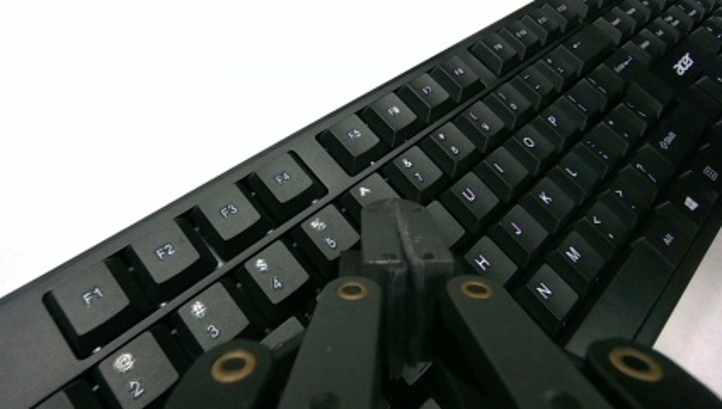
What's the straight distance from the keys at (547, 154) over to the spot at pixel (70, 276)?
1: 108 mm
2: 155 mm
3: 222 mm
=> 2
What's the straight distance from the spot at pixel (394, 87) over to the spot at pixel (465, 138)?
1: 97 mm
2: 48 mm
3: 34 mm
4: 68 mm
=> 3
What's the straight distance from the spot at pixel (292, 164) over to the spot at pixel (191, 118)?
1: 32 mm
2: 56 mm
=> 2
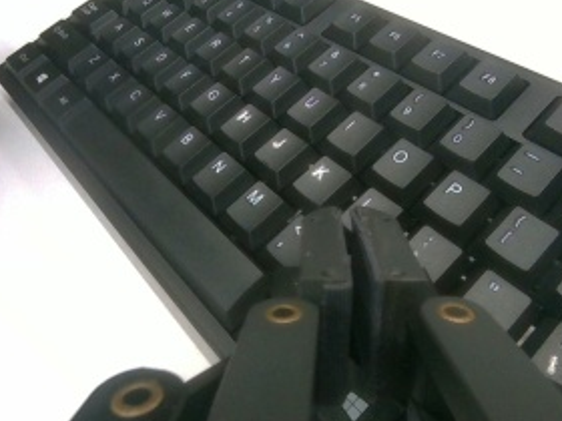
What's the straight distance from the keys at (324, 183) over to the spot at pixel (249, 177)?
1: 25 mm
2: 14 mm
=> 1
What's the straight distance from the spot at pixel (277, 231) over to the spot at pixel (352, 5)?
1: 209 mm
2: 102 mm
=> 2
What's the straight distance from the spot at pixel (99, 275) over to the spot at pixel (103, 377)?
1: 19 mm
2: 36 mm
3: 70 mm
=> 2
